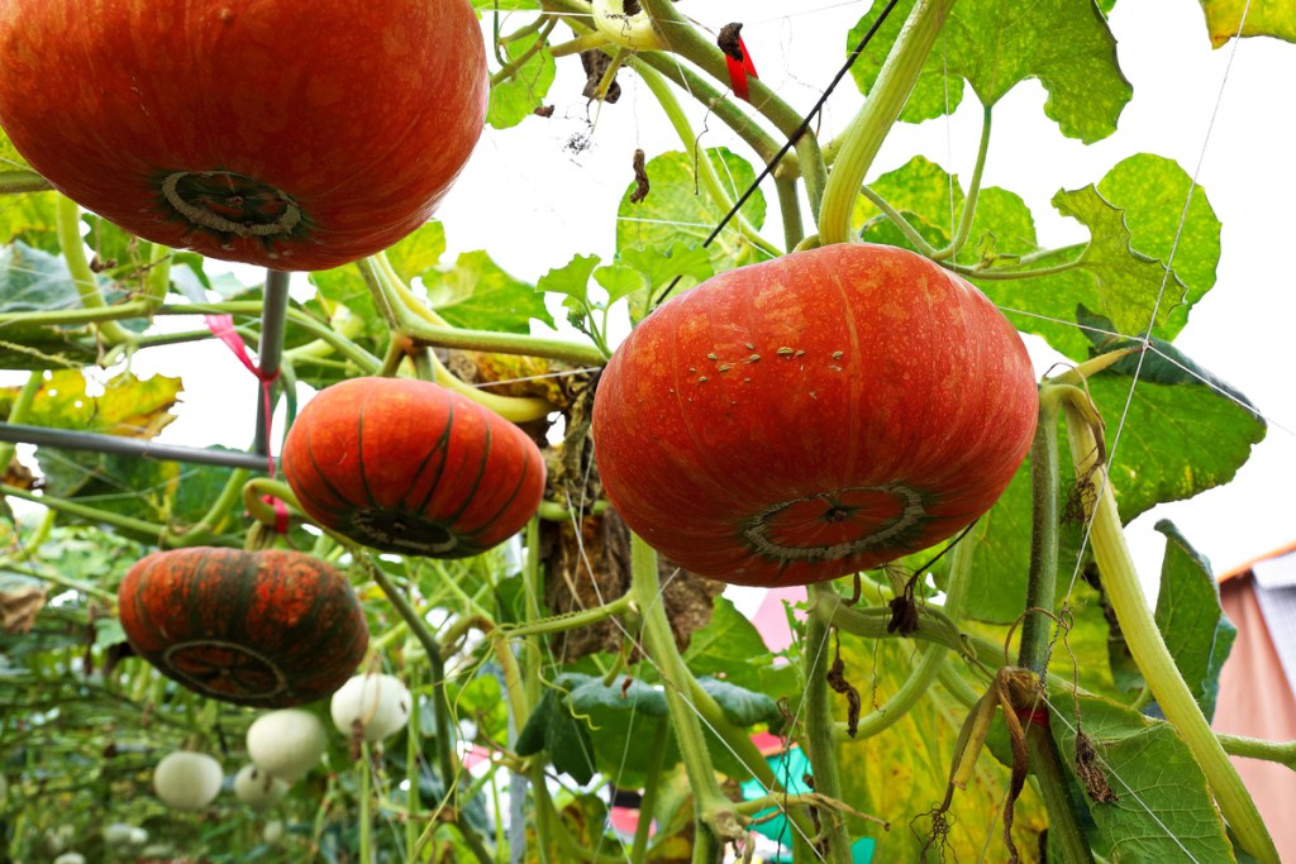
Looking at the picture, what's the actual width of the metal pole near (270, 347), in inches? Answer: 0.8
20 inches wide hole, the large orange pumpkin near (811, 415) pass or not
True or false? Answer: true
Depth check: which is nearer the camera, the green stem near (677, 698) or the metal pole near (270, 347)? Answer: green stem
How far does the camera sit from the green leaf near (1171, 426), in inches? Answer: 41.6
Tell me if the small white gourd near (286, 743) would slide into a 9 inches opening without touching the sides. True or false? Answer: true
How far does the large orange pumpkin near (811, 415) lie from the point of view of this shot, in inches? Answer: 29.3
